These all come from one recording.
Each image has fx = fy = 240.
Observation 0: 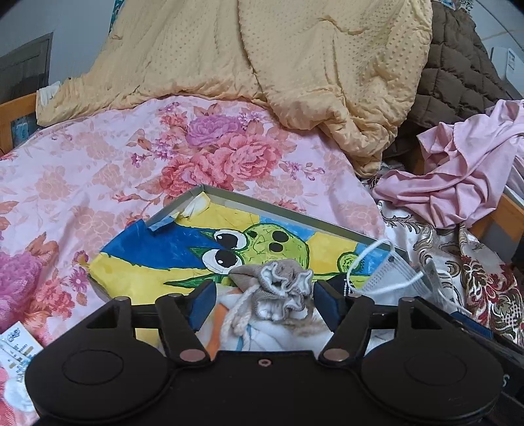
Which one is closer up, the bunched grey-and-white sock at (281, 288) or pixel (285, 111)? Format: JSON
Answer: {"result": "bunched grey-and-white sock at (281, 288)"}
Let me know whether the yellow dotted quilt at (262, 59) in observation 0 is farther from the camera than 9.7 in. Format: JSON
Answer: {"result": true}
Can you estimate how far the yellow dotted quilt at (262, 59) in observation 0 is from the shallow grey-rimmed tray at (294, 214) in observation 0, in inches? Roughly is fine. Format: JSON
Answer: {"result_in": 20}
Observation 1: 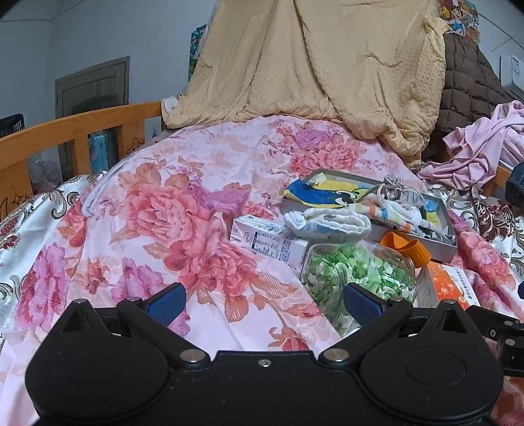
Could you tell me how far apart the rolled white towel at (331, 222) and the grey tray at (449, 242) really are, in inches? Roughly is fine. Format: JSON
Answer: {"result_in": 10}
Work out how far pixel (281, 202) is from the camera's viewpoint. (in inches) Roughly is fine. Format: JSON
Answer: {"result_in": 19}
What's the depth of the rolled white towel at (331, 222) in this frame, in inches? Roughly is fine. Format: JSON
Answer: {"result_in": 12}
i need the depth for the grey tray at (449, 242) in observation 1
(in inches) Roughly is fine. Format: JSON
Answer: {"result_in": 14}
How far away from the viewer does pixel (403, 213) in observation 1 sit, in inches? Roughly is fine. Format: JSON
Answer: {"result_in": 15}
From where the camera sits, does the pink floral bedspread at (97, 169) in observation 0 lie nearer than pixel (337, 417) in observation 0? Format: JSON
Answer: {"result": false}
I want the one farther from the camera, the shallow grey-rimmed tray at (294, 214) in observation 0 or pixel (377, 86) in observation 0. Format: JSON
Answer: {"result": "pixel (377, 86) in observation 0"}
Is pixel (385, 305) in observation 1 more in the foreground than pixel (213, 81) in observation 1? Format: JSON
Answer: {"result": true}
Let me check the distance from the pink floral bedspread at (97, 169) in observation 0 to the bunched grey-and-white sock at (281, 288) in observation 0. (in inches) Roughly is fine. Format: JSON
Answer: {"result_in": 16}
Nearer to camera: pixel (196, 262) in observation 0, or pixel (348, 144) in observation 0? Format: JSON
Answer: {"result": "pixel (196, 262) in observation 0"}
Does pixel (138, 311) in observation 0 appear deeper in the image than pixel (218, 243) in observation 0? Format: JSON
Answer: {"result": false}
